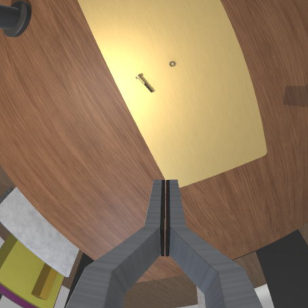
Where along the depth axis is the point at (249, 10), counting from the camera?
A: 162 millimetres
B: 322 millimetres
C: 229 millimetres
C
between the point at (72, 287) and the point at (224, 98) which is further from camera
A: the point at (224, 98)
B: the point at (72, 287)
B
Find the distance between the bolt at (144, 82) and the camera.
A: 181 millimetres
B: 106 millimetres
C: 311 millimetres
C
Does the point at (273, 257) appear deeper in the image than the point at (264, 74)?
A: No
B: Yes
B
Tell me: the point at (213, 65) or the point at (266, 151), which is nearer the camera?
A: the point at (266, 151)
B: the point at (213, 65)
B
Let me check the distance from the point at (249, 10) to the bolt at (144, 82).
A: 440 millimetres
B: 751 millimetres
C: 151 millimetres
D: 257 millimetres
D
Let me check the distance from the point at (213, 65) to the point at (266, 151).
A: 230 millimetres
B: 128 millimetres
A
